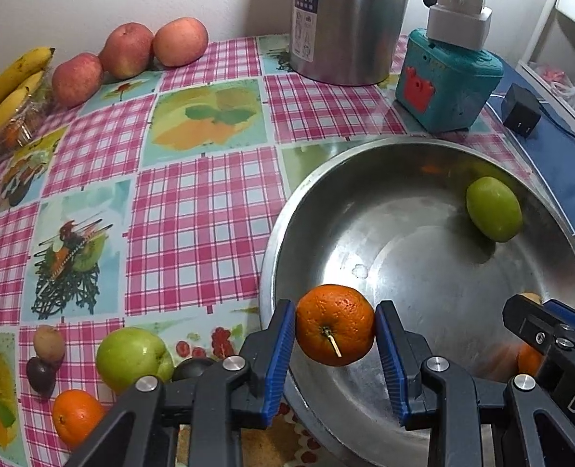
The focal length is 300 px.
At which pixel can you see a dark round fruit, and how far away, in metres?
[194, 367], 0.134 metres

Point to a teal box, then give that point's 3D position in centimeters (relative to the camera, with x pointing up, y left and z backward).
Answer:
(447, 83), at (12.7, -12.9, -19.6)

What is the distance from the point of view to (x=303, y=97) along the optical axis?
0.269m

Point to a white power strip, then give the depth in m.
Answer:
(459, 16), 0.152 m

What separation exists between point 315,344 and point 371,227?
4.18 inches

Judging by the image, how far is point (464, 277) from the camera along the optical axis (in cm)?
17.4

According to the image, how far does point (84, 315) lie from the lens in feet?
0.545

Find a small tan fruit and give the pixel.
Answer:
(48, 343)

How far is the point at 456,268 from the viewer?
7.00 inches

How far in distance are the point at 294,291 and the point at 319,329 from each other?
0.046 metres

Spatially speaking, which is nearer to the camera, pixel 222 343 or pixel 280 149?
pixel 222 343

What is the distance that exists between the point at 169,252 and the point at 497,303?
22.7 cm

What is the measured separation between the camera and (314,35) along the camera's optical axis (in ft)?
0.811

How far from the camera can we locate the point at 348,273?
179mm

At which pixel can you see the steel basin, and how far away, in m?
[278, 238], 0.156 m

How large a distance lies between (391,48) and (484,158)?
0.546 ft

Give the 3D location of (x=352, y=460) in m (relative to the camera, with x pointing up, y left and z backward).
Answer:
(-0.099, -0.024, -0.099)

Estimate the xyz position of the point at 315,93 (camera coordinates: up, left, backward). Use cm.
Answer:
(14.2, -2.5, -27.4)

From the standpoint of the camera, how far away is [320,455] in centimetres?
12.6

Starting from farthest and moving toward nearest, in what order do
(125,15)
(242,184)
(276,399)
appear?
(125,15) > (242,184) > (276,399)

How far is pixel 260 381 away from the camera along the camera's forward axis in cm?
7.3

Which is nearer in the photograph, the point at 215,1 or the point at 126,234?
the point at 126,234

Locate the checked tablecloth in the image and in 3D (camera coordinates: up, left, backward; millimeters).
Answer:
[192, 199], at (25, 71, -210)
